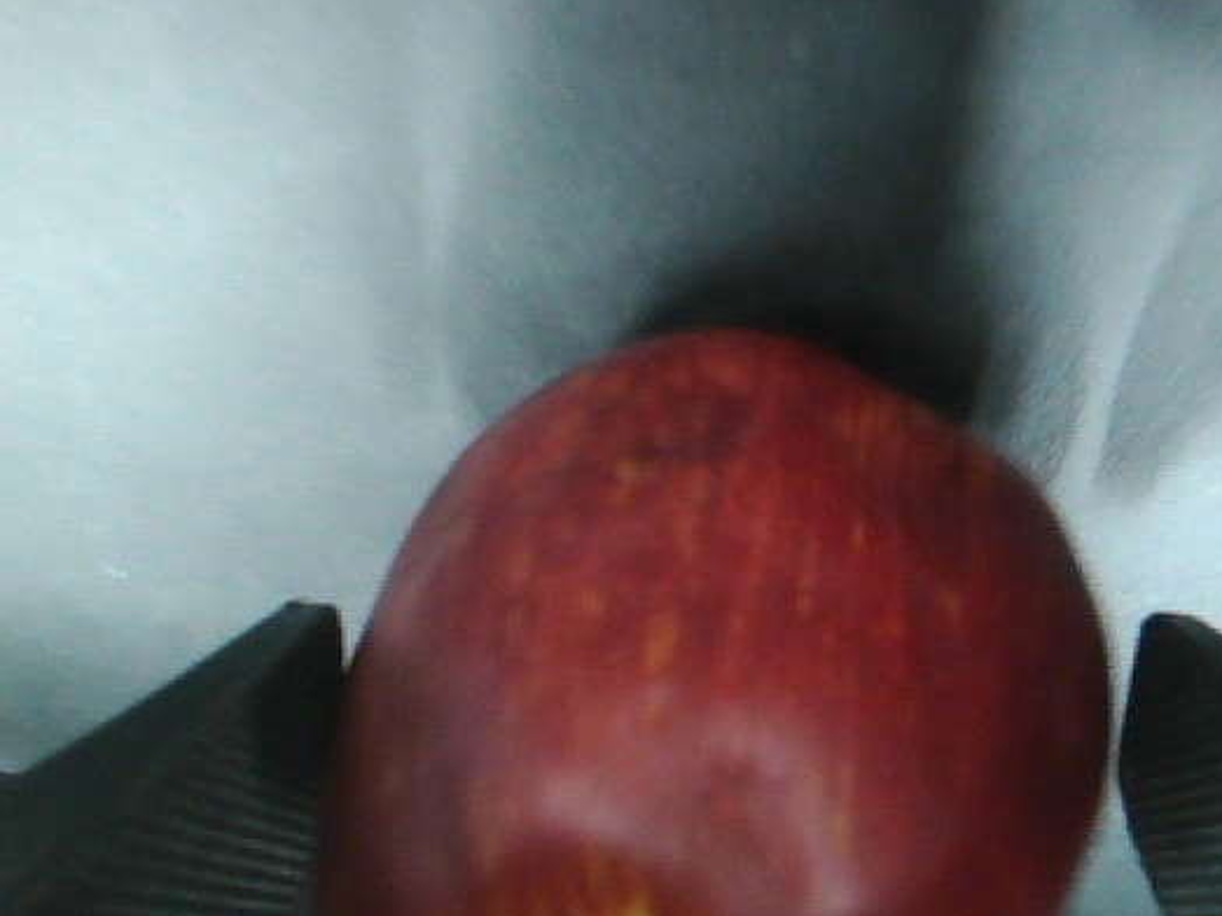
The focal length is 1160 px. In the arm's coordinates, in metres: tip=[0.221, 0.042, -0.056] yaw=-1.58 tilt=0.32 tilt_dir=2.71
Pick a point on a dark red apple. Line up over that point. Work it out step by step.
Dark red apple: pixel (730, 711)
Going straight down, the gripper lands at: (788, 456)
Offset right in the picture ≈ 0.001 m
Offset up in the picture ≈ 0.026 m, ignoring height (the point only appears below the landing spot because of the viewpoint)
Picture right, in the arm's axes = (cos(yaw), sin(yaw)) = (cos(-1.58), sin(-1.58)) = (-0.009, -1.000)
Picture up, in the arm's axes = (-sin(yaw), cos(yaw)) = (1.000, -0.009)
Move = offset right · picture right + offset up · picture up = 0.001 · (-0.009, -1.000) + 0.026 · (1.000, -0.009) = (0.026, -0.001) m
Goal = tip + move = (0.221, 0.042) + (0.026, -0.001) = (0.247, 0.041) m
Distance to move = √(0.026² + (-0.001)²) = 0.026 m
Lined up before moving (within 0.02 m)? 0.026 ≥ 0.02, so no
